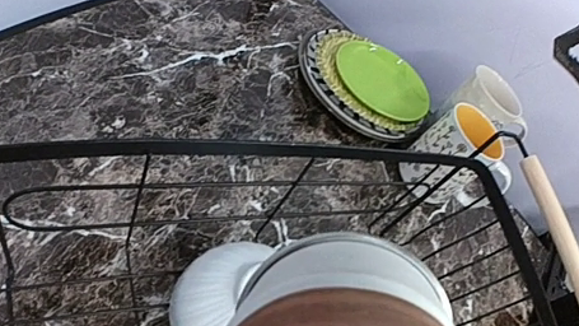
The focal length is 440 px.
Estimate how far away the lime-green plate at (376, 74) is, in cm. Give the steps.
Actual span ~ 15.1 cm
Edge pixels: (339, 48), (426, 114)
Span in pixels = sqrt((426 - 339)**2 + (114 - 48)**2) = 109 px
Distance from the camera = focal length * actual span / span in pixels = 440 * 15.1 / 109 = 61.0 cm
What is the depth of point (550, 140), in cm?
67.4
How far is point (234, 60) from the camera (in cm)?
52.3
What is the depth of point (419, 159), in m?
0.354
